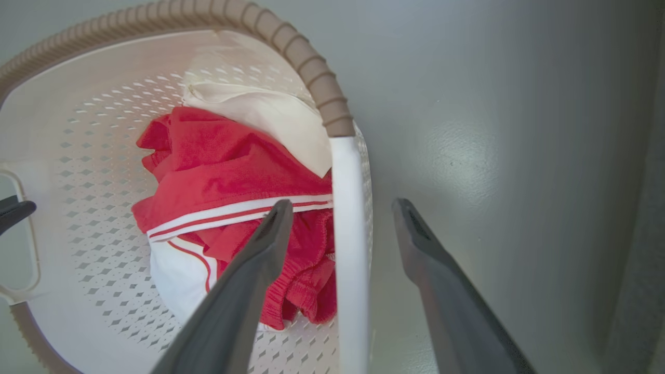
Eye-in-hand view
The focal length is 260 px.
Depth to the spot at pixel (303, 155), please. Measure in m. Just the number.
0.186
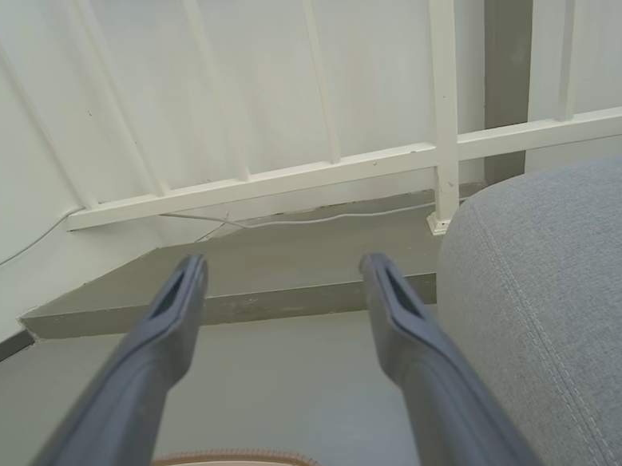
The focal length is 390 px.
Depth to the spot at pixel (479, 413), please. Measure in m. Just the number.
0.067
